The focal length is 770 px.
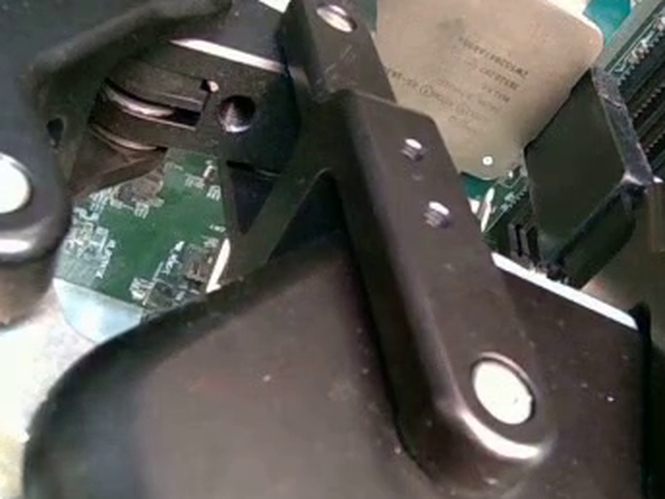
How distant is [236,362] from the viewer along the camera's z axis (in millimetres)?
60

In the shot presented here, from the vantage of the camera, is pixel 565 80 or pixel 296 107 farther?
pixel 565 80

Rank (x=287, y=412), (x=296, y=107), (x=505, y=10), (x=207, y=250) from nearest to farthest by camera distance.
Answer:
(x=287, y=412) → (x=296, y=107) → (x=505, y=10) → (x=207, y=250)

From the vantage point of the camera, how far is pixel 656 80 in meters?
0.183

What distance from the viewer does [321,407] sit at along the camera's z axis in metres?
0.061

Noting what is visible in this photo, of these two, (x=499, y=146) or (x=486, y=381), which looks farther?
(x=499, y=146)

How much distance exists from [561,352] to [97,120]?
0.064 metres

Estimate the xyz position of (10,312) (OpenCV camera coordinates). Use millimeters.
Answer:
(-26, 5, 64)

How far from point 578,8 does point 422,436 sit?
0.315 ft

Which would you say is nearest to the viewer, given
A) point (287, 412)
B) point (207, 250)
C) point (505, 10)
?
point (287, 412)

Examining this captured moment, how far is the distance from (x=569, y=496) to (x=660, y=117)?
0.493ft

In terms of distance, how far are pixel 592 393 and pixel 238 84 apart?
0.195ft

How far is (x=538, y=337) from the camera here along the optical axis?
78mm

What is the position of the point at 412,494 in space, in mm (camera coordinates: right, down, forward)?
(6, 19, 58)

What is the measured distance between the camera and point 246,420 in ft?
0.187

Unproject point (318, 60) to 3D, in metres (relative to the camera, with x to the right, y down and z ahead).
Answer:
(-0.002, -0.023, 0.097)

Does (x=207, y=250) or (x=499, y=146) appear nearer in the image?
(x=499, y=146)

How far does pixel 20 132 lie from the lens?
6.7 centimetres

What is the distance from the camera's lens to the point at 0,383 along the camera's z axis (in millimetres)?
62

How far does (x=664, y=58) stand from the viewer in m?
0.179

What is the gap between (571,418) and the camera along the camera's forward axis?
7.1 centimetres

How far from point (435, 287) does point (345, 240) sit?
0.014 meters

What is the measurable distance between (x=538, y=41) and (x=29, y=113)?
0.299 feet
